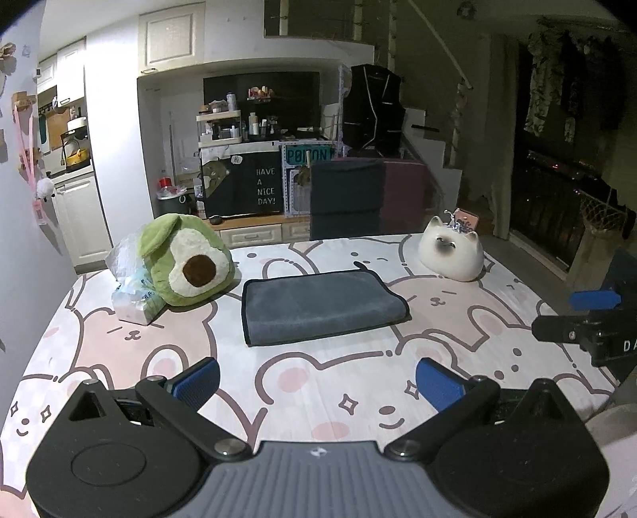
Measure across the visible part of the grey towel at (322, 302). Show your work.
Actual size ≈ 29.3 cm
Edge pixels: (241, 316), (392, 291)
Apparent size = sqrt((392 - 241)^2 + (316 - 291)^2) = 153 px
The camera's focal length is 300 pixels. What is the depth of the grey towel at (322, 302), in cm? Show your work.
Depth = focal length * actual size / apparent size = 300 * 29.3 / 153 = 57.5 cm
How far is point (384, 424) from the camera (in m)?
0.359
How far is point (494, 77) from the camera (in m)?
1.975
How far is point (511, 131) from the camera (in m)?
2.127
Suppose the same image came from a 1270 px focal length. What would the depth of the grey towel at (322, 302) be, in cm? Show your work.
Depth = focal length * actual size / apparent size = 1270 * 29.3 / 153 = 243.2 cm
